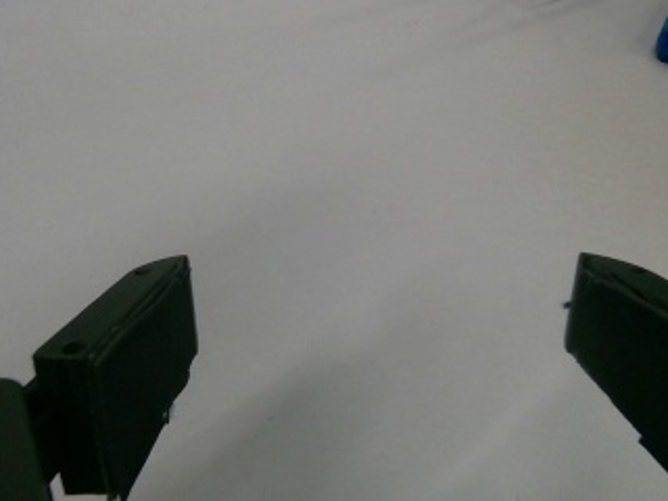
Query: Which is closer: the spot at (623, 433), the spot at (145, 328)?
Result: The spot at (145, 328).
Query: Is the spot at (654, 437) farther from the camera than the spot at (51, 289), or is it the other way around?
Result: The spot at (51, 289).
Query: So how far away from us is the spot at (416, 151) in this picture? No need to be exact.
Result: 21 cm.
Query: Distance of the spot at (654, 437) relative to the spot at (623, 433)? No need to be exact.
Result: 8 cm.
Query: How far into the scene is the spot at (502, 278), counting from the camera? No need to be exact.
Result: 17 cm.
Query: Range to the spot at (372, 216)? No need to be exact.
Result: 19 cm.
